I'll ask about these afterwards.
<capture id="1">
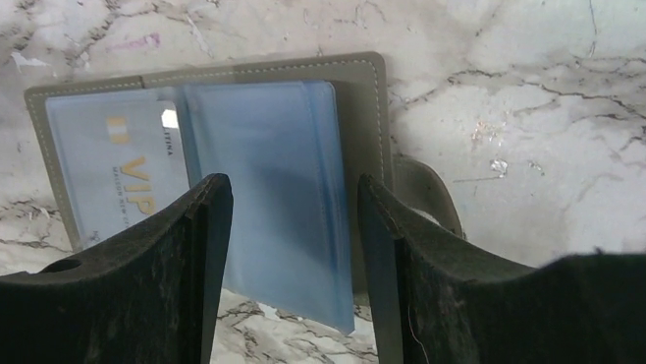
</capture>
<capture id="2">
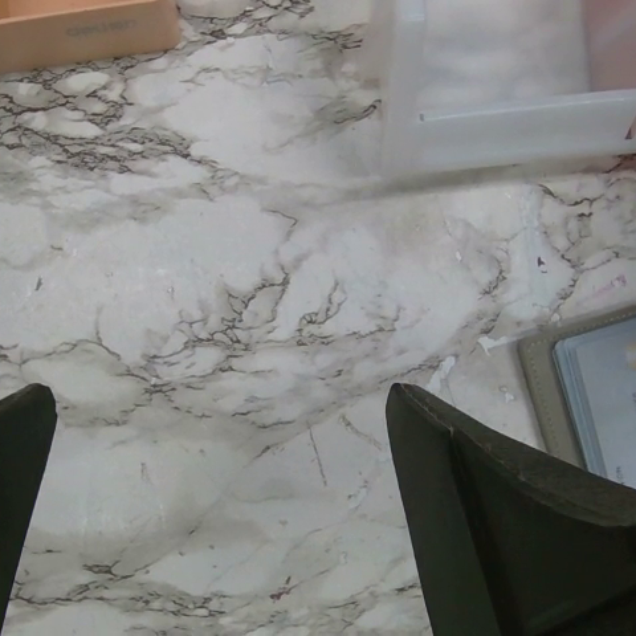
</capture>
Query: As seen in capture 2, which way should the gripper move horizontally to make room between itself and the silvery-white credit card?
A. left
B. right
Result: A
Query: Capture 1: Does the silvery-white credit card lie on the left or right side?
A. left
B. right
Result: A
